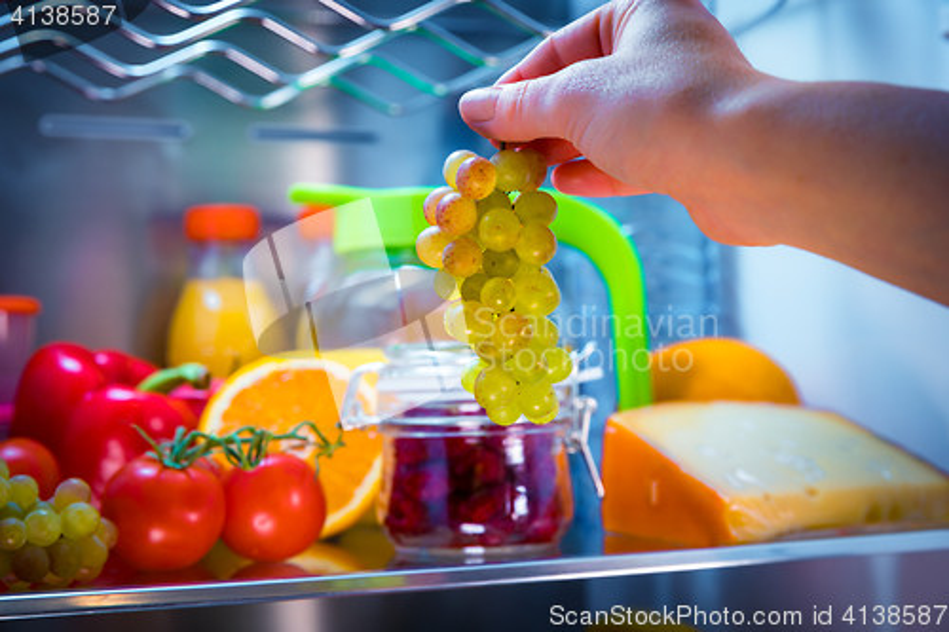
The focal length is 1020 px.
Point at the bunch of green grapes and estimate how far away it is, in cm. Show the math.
Pixel: (500, 279)
Endpoints: (479, 156), (521, 416)
Apparent span = sqrt((521 - 479)^2 + (416 - 156)^2) = 263 px
True span ≈ 9.3 cm
Depth = focal length * true span / apparent span = 1020 * 9.3 / 263 = 36.1 cm
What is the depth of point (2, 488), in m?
0.417
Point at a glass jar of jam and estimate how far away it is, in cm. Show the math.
Pixel: (465, 462)
Endpoints: (352, 380), (564, 532)
Apparent span = sqrt((564 - 352)^2 + (532 - 380)^2) = 261 px
True span ≈ 11.7 cm
Depth = focal length * true span / apparent span = 1020 * 11.7 / 261 = 45.7 cm
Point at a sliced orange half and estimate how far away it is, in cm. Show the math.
Pixel: (297, 405)
Endpoints: (243, 367), (376, 492)
Apparent span = sqrt((376 - 243)^2 + (492 - 367)^2) = 183 px
True span ≈ 9.1 cm
Depth = focal length * true span / apparent span = 1020 * 9.1 / 183 = 50.7 cm
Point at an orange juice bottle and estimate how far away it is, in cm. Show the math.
Pixel: (219, 293)
Endpoints: (213, 374), (224, 205)
Apparent span = sqrt((224 - 213)^2 + (374 - 205)^2) = 169 px
True span ≈ 10.3 cm
Depth = focal length * true span / apparent span = 1020 * 10.3 / 169 = 62.2 cm
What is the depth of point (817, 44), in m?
0.584
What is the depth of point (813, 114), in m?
0.327
